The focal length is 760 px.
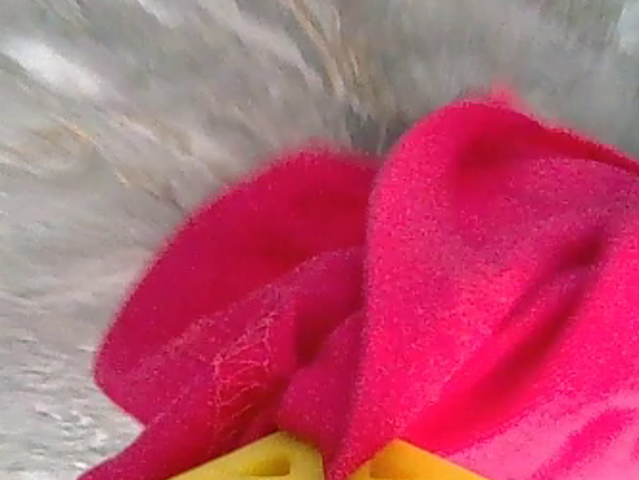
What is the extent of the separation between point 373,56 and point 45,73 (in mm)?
132

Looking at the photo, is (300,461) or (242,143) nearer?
(300,461)

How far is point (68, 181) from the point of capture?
0.239 m

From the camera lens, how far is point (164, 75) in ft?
0.844

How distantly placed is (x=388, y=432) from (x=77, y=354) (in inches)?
6.86

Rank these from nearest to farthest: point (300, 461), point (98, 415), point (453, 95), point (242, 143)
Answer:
point (300, 461)
point (98, 415)
point (242, 143)
point (453, 95)

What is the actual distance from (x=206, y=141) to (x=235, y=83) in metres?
0.025

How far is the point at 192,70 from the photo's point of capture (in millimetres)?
263

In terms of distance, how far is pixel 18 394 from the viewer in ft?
0.749

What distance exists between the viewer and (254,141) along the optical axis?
27.5 centimetres

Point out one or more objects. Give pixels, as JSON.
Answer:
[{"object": "inside-out t-shirt", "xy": [557, 287]}]

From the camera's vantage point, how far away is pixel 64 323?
236mm

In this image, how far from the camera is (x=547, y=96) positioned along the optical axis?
36.2cm

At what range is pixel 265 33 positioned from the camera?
27.9cm

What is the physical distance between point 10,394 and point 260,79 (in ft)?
0.448

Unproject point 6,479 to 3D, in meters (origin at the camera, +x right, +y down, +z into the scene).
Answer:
(-0.093, 0.070, 0.226)

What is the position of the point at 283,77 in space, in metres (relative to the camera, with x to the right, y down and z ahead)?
(-0.014, -0.062, 0.283)

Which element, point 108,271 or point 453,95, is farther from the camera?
point 453,95
